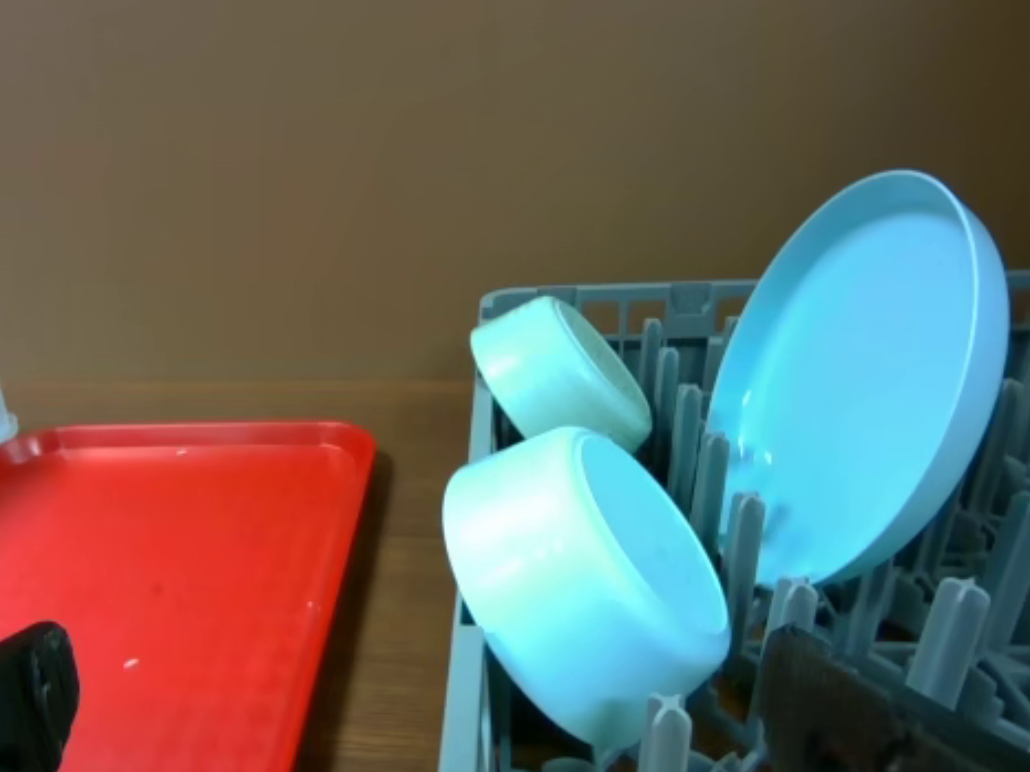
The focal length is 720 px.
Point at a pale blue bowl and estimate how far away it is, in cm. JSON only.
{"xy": [869, 346], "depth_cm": 31.6}
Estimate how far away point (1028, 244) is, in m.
0.53
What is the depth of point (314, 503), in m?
0.47
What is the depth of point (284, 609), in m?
0.38
